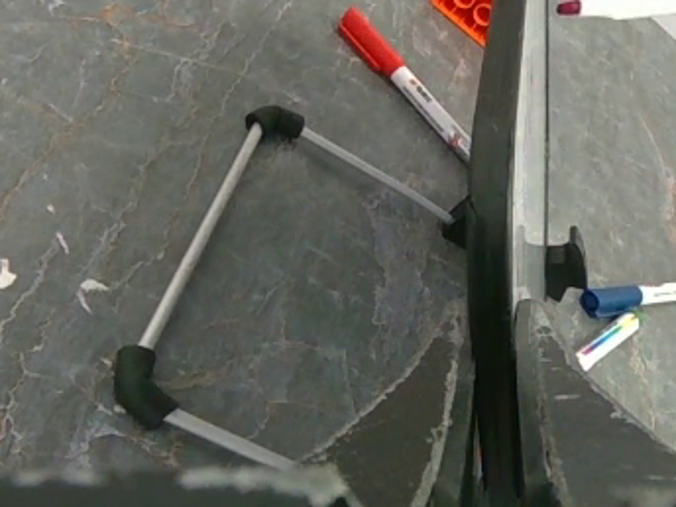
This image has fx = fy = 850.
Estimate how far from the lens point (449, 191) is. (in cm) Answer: 41.2 cm.
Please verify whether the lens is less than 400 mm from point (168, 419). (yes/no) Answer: yes
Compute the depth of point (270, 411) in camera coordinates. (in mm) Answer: Roughly 292 mm.
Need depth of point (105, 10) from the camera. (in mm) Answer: About 362 mm from the camera.
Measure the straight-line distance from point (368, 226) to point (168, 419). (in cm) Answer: Close to 13.2 cm.
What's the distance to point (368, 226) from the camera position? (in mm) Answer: Point (368, 226) sits about 369 mm away.
